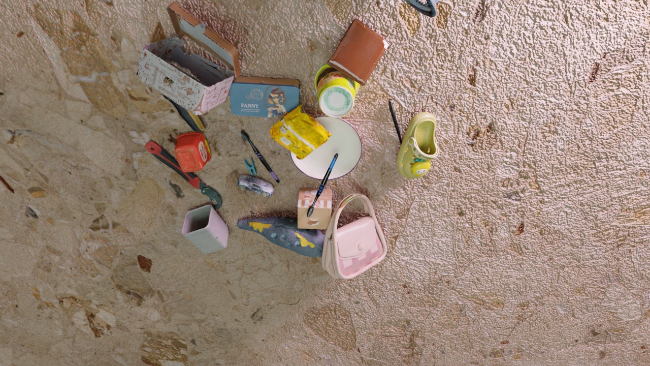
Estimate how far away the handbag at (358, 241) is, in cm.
131.3
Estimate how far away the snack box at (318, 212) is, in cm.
130.9
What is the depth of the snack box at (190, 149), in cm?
122.9
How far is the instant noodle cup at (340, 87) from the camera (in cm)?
110.1
